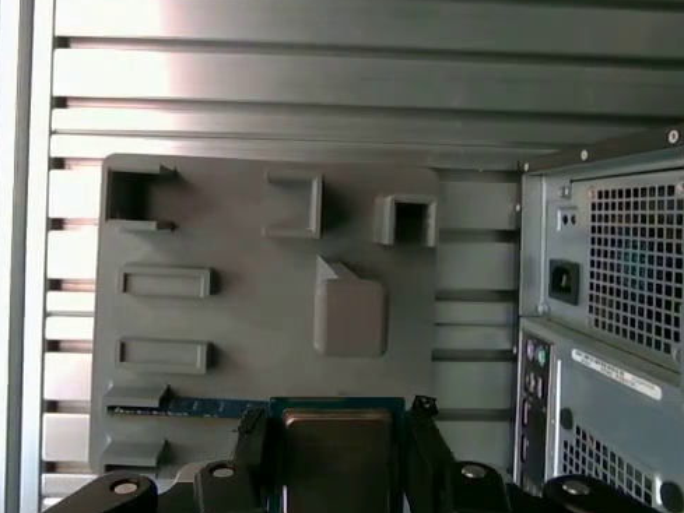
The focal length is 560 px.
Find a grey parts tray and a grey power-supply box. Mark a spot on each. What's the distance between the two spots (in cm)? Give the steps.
Grey parts tray: at (256, 281), depth ≈ 35.8 cm
Grey power-supply box: at (635, 283), depth ≈ 26.4 cm
Offset across the image ≈ 19.0 cm
Depth offset = 35.8 − 26.4 = 9.4 cm
Distance = √(offset across the image² + depth offset²) = √(19.0² + 9.4²) = 21.2 cm
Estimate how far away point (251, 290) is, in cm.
35.8
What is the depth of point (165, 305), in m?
0.355
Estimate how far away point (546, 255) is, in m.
0.352
